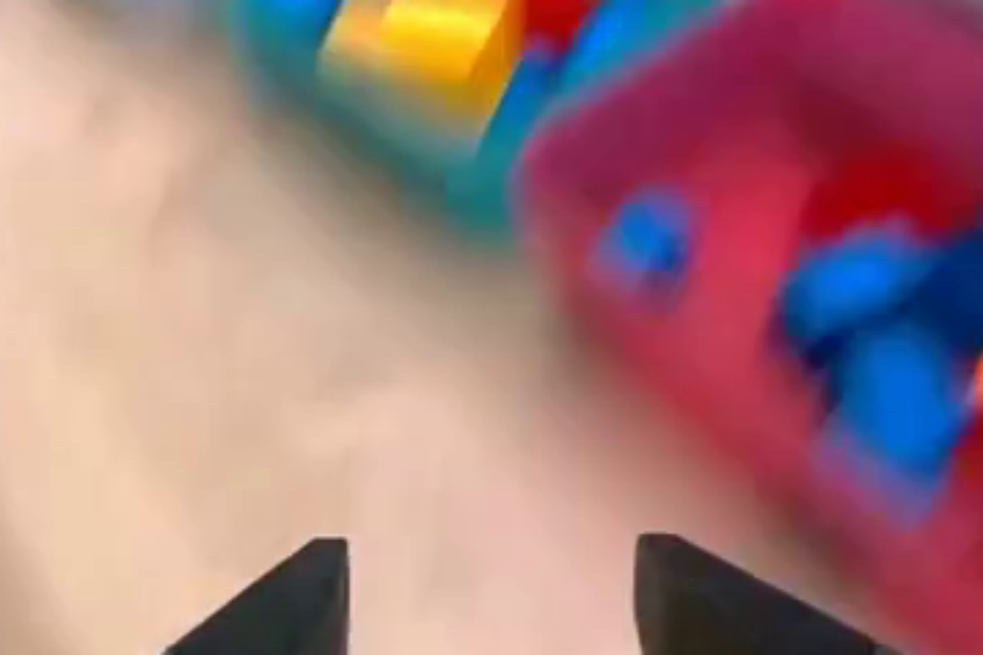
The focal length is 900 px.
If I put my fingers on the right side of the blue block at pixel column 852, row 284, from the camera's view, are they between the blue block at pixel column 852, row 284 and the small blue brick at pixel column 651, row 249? no
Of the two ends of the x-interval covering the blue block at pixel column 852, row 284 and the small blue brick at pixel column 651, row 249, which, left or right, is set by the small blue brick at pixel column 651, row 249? left
